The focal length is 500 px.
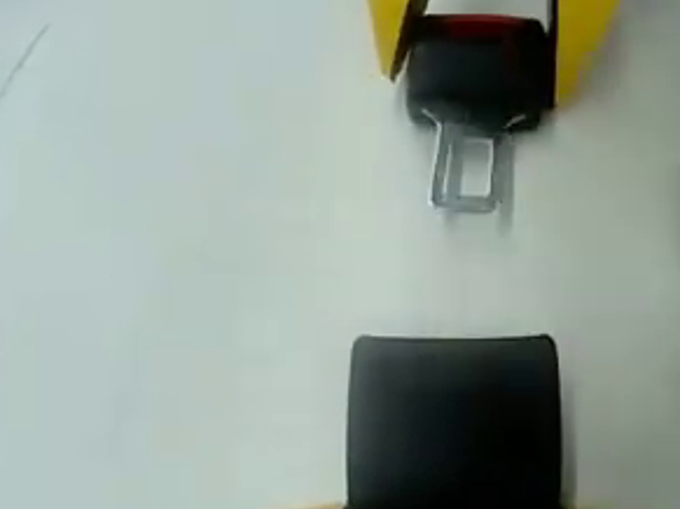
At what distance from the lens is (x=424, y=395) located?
100 mm

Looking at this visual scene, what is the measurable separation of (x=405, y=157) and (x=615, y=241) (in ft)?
0.258

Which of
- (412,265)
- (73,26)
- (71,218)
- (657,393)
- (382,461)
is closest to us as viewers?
(382,461)

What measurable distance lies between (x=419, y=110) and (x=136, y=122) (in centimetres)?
13.6

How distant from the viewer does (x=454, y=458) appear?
0.303 ft

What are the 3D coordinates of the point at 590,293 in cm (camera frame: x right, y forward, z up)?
(7.6, 13.6, -1.2)

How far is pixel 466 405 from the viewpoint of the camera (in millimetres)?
97

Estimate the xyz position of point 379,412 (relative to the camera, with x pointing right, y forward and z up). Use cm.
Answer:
(0.8, 10.1, -3.3)

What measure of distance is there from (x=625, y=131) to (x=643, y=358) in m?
0.087

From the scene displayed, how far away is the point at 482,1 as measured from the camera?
0.205 metres

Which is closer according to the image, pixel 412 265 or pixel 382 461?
pixel 382 461

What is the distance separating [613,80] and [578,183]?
58mm

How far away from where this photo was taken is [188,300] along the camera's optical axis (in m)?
0.167

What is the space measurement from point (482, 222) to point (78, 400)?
158 mm

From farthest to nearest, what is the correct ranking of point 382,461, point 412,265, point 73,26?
point 73,26, point 412,265, point 382,461

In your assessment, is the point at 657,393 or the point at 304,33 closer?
the point at 657,393

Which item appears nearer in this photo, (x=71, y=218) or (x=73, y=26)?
(x=71, y=218)

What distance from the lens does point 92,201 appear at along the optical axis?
0.665 feet

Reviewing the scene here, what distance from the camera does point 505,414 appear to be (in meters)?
0.094

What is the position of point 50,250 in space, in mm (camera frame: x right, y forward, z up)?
(-133, 197, 3)

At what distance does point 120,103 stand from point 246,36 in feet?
0.238

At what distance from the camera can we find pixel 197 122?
206 mm

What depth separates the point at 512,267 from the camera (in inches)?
5.76
